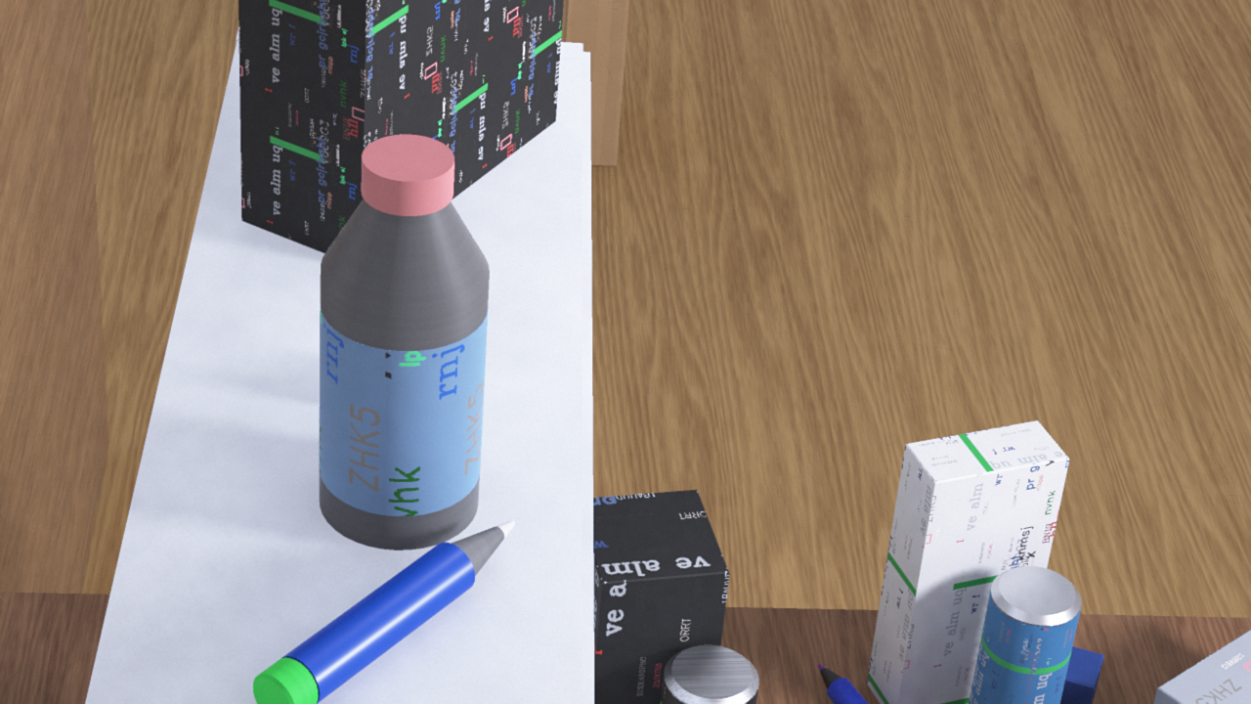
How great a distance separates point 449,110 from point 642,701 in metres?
0.52

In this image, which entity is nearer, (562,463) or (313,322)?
(562,463)

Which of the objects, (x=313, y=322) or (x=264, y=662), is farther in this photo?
(x=313, y=322)

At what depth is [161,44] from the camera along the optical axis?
3849 millimetres

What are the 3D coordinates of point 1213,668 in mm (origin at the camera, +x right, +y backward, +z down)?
(354, -1581, 190)

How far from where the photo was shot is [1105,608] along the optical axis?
9.610 feet

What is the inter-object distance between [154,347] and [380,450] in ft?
7.82

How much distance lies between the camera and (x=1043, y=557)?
1588mm

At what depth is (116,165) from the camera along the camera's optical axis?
3.56 meters

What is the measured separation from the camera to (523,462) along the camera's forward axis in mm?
954

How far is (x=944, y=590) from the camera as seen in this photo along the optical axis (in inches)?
61.89

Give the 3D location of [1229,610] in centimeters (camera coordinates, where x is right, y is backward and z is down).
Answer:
(67.6, -294.2, 29.0)

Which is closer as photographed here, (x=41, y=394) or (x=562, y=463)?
(x=562, y=463)

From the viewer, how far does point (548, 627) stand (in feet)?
2.89

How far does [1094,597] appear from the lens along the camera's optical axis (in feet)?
9.66

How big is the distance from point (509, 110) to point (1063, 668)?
59.9 cm

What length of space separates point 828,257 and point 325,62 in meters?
2.52
